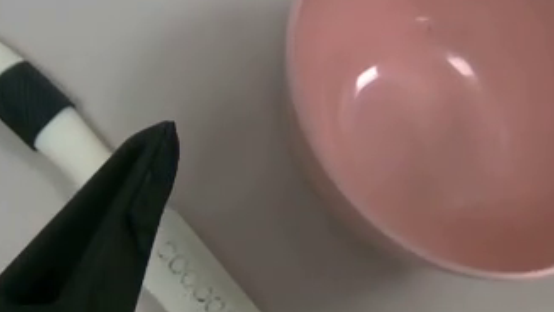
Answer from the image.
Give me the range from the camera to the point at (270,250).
246mm.
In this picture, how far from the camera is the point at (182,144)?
255mm.
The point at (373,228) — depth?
185mm.
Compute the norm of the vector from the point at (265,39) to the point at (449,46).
91mm.
